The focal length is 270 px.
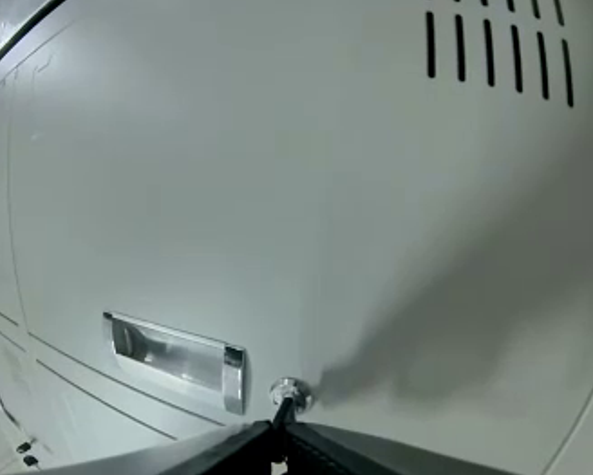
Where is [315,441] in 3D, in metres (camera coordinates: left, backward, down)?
(-0.008, -0.077, 0.070)

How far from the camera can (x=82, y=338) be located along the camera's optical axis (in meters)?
0.165

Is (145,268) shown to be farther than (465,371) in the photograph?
Yes

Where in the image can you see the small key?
[284,409]

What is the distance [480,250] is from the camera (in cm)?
9.4

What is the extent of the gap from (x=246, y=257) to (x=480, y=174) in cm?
10.0

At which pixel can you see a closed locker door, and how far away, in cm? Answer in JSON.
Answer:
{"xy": [291, 147], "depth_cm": 11.2}

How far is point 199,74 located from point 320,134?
0.068 meters

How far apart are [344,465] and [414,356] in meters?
0.057

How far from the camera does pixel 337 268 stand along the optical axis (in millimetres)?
110

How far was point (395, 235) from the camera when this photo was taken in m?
0.103

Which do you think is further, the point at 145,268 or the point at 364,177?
the point at 145,268

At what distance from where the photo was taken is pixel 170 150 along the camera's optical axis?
0.423 ft

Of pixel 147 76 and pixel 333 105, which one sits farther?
pixel 147 76

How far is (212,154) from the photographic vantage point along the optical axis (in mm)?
122

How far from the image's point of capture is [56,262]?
0.547ft

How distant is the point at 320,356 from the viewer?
11.3cm

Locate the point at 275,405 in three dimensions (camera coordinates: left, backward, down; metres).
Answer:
(0.010, -0.120, 0.085)

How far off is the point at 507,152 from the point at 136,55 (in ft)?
0.614
